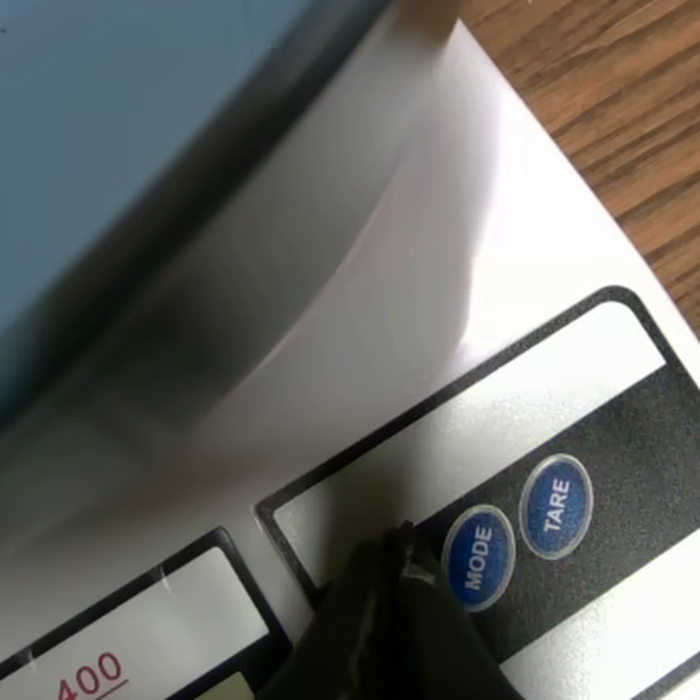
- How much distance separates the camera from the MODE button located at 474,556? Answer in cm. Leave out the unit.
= 10
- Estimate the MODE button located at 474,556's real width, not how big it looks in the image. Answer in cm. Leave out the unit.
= 1
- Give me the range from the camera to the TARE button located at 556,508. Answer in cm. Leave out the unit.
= 10
